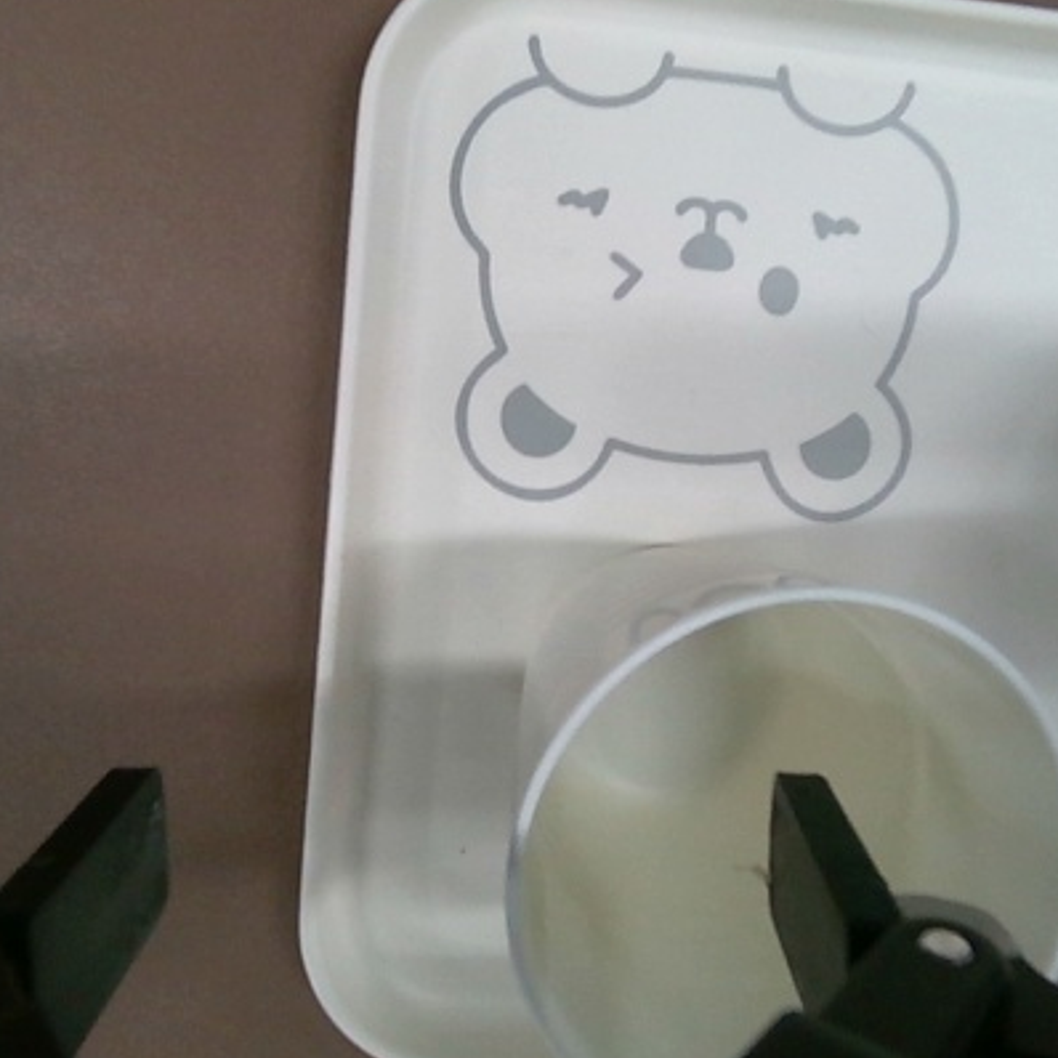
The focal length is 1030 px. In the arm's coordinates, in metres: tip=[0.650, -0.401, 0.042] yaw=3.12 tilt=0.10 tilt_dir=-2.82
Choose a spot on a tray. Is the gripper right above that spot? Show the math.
Tray: at (968, 293)
Spot straight below the gripper: (460, 733)
Gap right in the image ≈ 0.106 m
Gap up in the image ≈ 0.088 m
Image right, in the arm's axes = (cos(yaw), sin(yaw)) = (cos(3.12), sin(3.12)) = (-1.000, 0.022)
Image up, in the arm's axes = (-sin(yaw), cos(yaw)) = (-0.022, -1.000)
Move = gap right × image right + gap up × image up = 0.106 × (-1.000, 0.022) + 0.088 × (-0.022, -1.000) = (-0.108, -0.086) m
Goal = tip + move = (0.650, -0.401) + (-0.108, -0.086) = (0.542, -0.487) m
Distance to move = √((-0.108)² + (-0.086)²) = 0.138 m
Lined up (within 0.02 m)? 0.138 ≥ 0.02, so no
